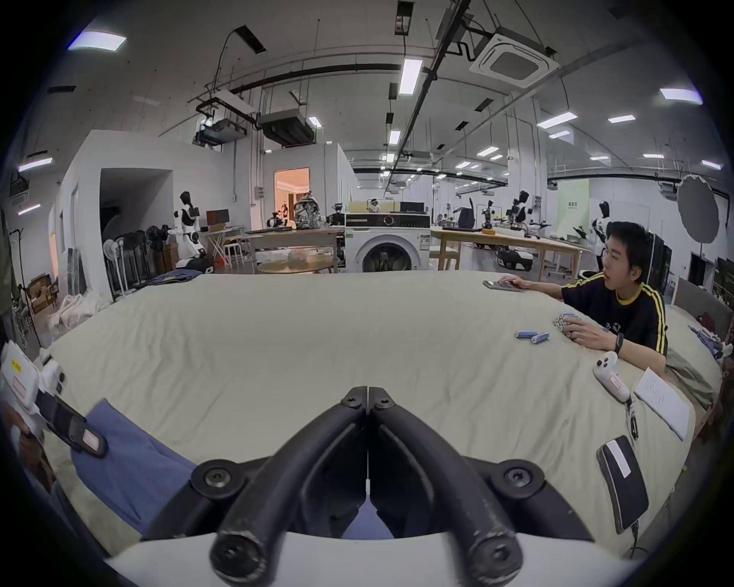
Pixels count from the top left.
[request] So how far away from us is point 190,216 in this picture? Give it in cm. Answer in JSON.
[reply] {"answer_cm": 276}
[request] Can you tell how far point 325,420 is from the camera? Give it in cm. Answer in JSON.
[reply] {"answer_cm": 8}
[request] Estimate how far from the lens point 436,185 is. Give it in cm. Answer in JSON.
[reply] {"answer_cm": 712}
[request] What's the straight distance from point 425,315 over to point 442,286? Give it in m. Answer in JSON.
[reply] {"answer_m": 0.27}
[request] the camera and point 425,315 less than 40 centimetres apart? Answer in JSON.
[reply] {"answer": false}
